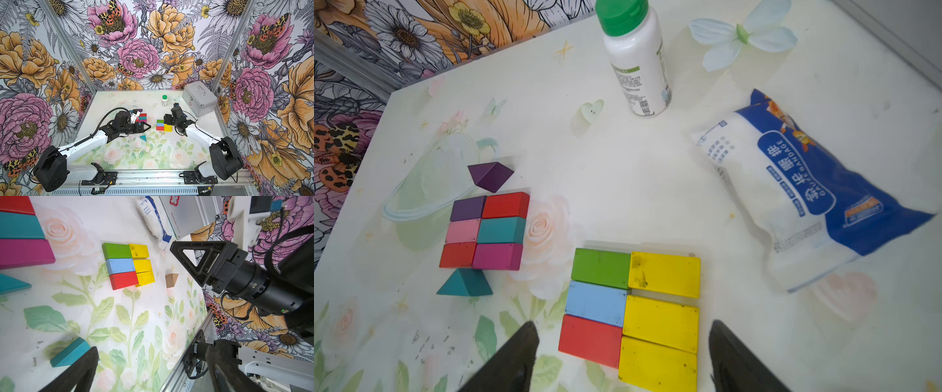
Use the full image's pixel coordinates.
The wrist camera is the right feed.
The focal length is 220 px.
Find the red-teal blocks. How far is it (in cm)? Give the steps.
Pixel: (485, 231)
Edge pixels: (500, 243), (501, 218)
Size in the image = √((501 - 500)² + (243 - 218)²) = 25 px
Actual size ≈ 2.9 cm
Distance = focal length × actual size / size in the image = 220 × 2.9 / 25 = 25.5 cm
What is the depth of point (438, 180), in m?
0.373
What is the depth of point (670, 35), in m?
0.276
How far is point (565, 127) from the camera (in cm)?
30.1
